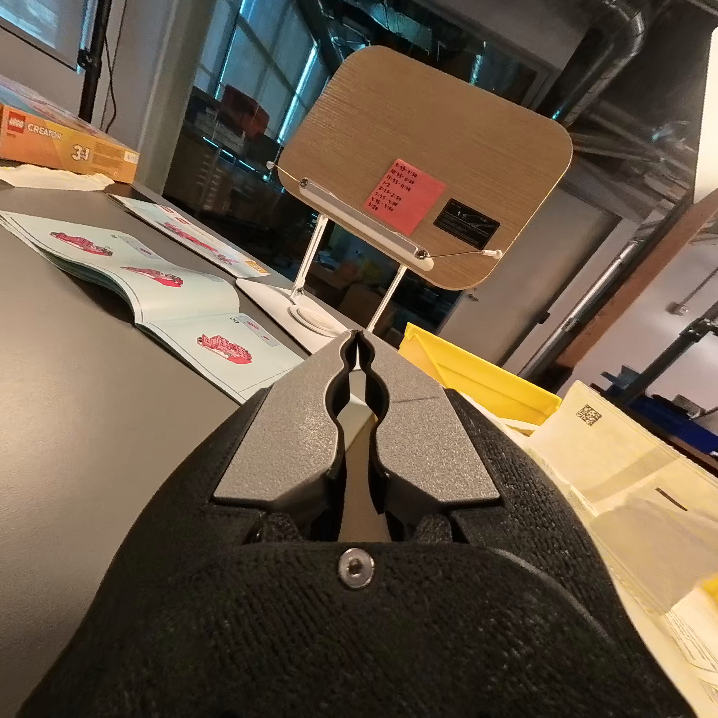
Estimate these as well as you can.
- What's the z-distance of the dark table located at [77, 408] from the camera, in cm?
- 16.1 cm
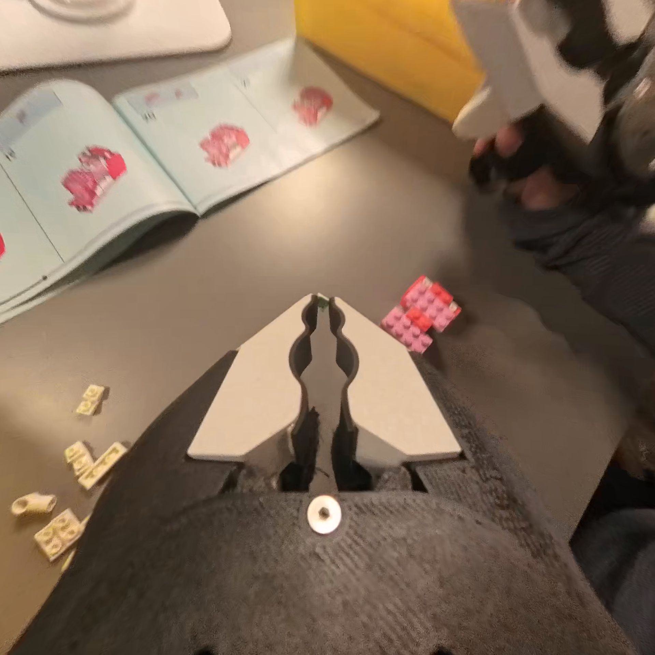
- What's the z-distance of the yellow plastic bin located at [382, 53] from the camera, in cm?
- 25.5 cm
